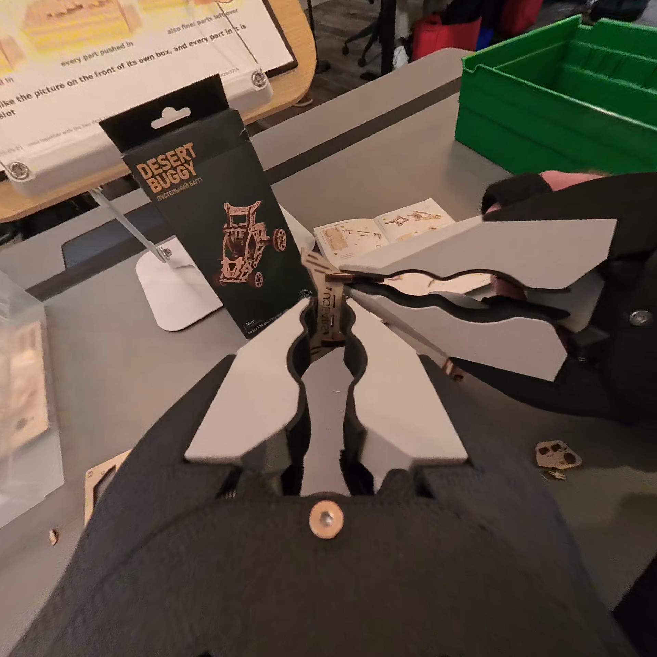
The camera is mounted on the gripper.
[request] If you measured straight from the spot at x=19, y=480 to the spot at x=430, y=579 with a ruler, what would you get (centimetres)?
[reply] 32.1 centimetres
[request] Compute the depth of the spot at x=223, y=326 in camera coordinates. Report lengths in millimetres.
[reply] 324 millimetres
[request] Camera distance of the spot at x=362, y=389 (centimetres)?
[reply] 8.0 centimetres
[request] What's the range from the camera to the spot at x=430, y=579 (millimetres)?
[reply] 42 millimetres
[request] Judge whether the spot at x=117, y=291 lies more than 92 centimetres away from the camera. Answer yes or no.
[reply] No
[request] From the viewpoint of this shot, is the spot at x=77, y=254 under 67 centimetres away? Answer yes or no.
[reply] Yes
